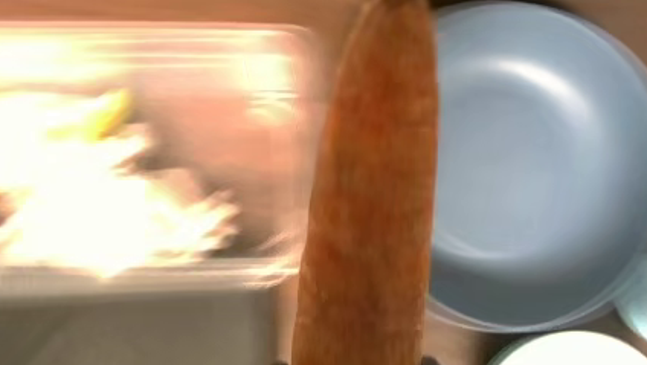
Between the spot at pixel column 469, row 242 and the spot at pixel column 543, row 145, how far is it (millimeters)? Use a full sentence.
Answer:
The spot at pixel column 543, row 145 and the spot at pixel column 469, row 242 sit about 88 millimeters from each other.
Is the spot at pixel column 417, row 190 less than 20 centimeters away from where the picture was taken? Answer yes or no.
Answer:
yes
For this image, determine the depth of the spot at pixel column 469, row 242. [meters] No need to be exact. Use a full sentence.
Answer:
Measured from the camera, the spot at pixel column 469, row 242 is 0.35 meters away.
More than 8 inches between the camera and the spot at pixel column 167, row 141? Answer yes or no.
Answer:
yes
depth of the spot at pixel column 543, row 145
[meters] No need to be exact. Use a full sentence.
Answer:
In this image, the depth of the spot at pixel column 543, row 145 is roughly 0.35 meters.
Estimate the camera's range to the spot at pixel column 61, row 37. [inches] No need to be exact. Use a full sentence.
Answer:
The estimated depth of the spot at pixel column 61, row 37 from the camera is 15 inches.
